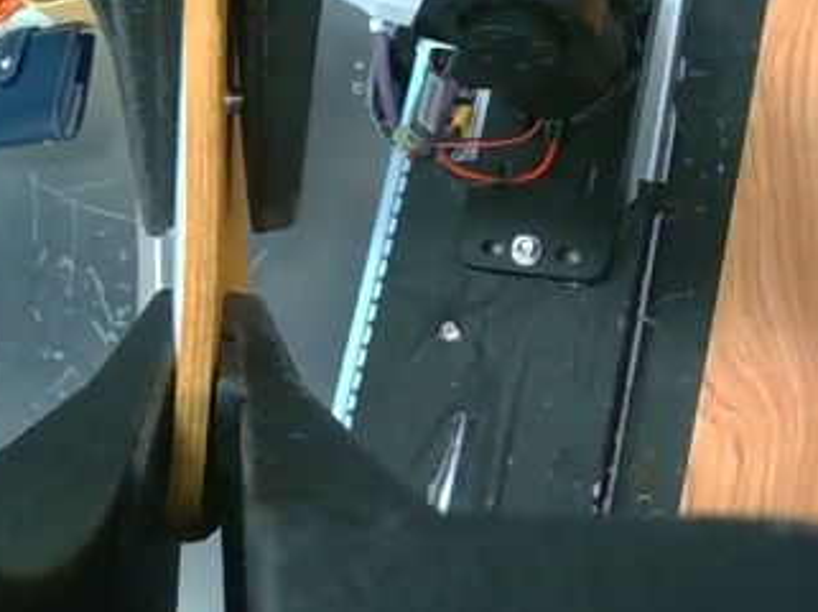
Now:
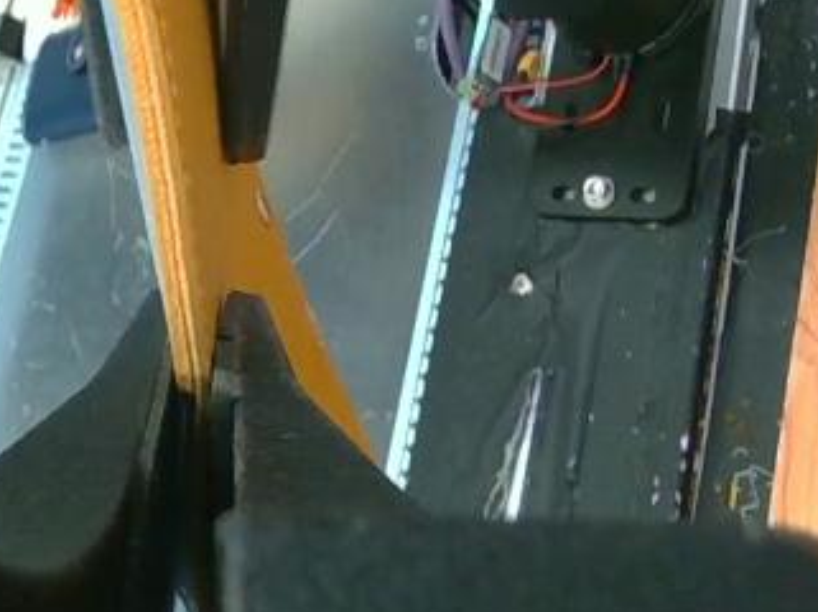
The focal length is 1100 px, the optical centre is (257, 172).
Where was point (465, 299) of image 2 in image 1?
[393, 341]
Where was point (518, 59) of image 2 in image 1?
[451, 112]
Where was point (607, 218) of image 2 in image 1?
[532, 274]
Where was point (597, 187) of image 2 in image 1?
[526, 245]
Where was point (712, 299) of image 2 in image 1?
[625, 356]
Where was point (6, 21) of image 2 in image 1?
out of view
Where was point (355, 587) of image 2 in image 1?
on the gripper
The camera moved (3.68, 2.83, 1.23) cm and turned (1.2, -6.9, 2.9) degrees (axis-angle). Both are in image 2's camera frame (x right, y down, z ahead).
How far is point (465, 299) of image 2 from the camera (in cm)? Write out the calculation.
Same point in image 1: (393, 341)
Lens distortion: small
With the camera's turn undone = (393, 341) rotated by (-1.2, 6.9, -2.9) degrees = (540, 358)
Disparity in x = 540 - 465 = 75 px
Pixels from centre = 540 - 257 = 283 px
Depth = (focal length * move right - pixels from centre * move ahead) / disparity = (1100 * 3.68 - 283 * 1.23) / 75 = (4048 - 348.09) / 75 = 3699.91 / 75 = 49.3 cm
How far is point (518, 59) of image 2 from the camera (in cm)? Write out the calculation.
Same point in image 1: (451, 112)
Lens distortion: small
With the camera's turn undone = (451, 112) rotated by (-1.2, 6.9, -2.9) degrees = (588, 120)
Disparity in x = 588 - 518 = 70 px
Pixels from centre = 588 - 257 = 331 px
Depth = (focal length * move right - pixels from centre * move ahead) / disparity = (1100 * 3.68 - 331 * 1.23) / 70 = (4048 - 407.13) / 70 = 3640.87 / 70 = 52.0 cm
